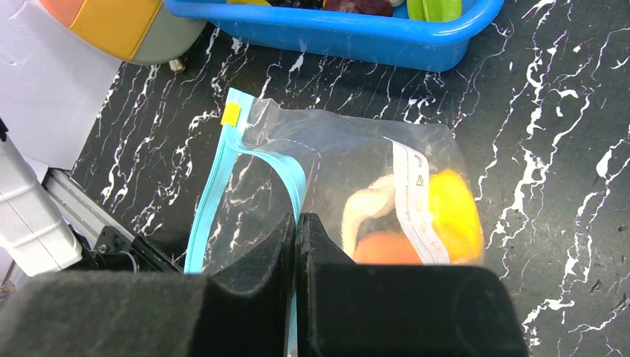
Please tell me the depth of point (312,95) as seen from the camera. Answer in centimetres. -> around 43.8 cm
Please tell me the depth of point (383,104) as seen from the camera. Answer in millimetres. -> around 396 mm
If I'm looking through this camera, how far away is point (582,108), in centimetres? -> around 31.4 cm
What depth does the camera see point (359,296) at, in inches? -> around 1.3 in
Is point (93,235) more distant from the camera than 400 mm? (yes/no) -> yes
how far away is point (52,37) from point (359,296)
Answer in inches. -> around 29.4 in
